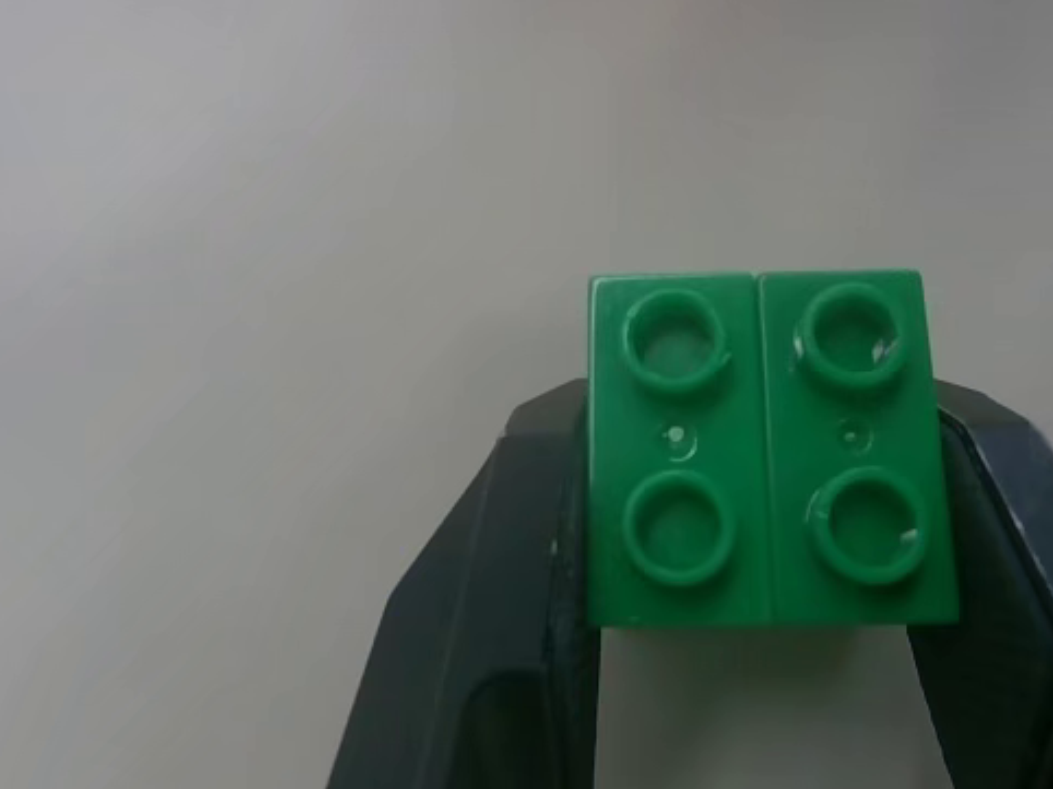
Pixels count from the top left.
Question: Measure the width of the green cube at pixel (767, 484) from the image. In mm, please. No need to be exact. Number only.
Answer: 32

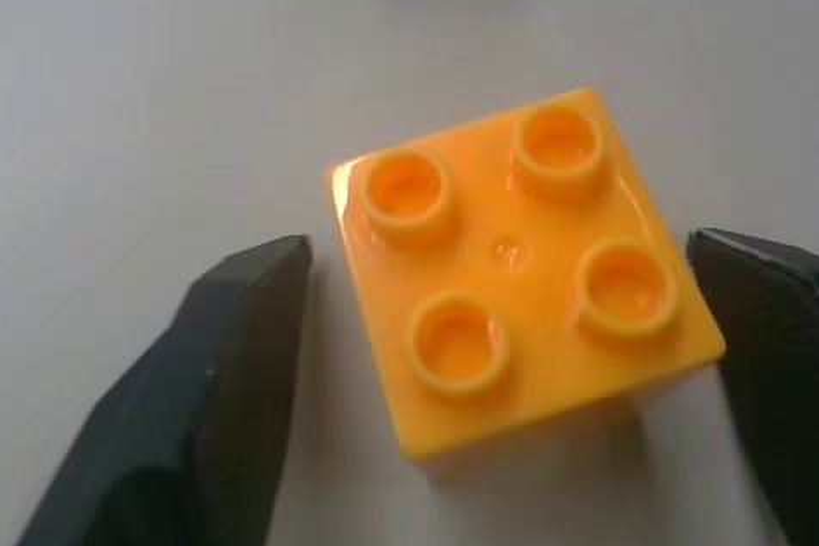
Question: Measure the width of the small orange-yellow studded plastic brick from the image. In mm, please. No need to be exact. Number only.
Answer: 35

